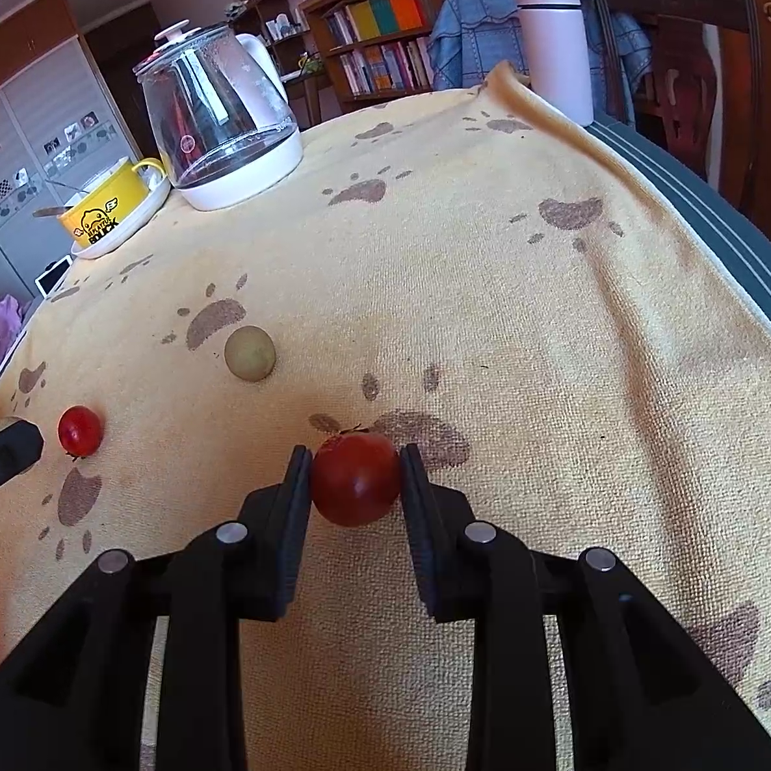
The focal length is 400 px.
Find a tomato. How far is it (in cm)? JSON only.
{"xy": [357, 476], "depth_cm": 11.0}
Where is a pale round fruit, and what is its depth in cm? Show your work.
Location: (248, 346)
Endpoints: (238, 377), (262, 329)
Apparent span = √((262 − 238)² + (377 − 329)²) = 54 px
True span ≈ 2.6 cm
Distance from the camera = focal length × true span / apparent span = 400 × 2.6 / 54 = 19.3 cm
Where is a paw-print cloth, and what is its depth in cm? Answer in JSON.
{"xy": [461, 276], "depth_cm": 20.1}
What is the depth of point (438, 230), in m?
0.234
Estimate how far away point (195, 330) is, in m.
0.245
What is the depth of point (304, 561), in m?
0.127
